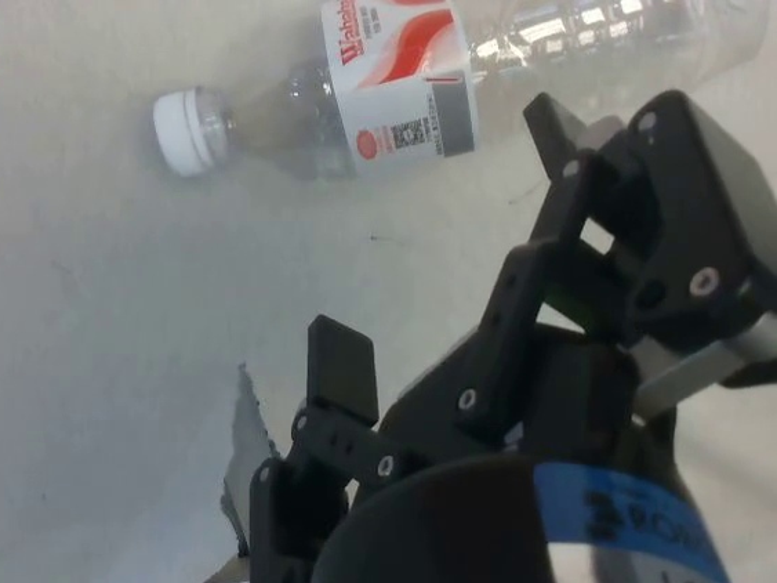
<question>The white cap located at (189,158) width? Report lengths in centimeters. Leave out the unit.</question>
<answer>1.7</answer>
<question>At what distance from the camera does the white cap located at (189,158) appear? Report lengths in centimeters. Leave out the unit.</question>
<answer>33.2</answer>
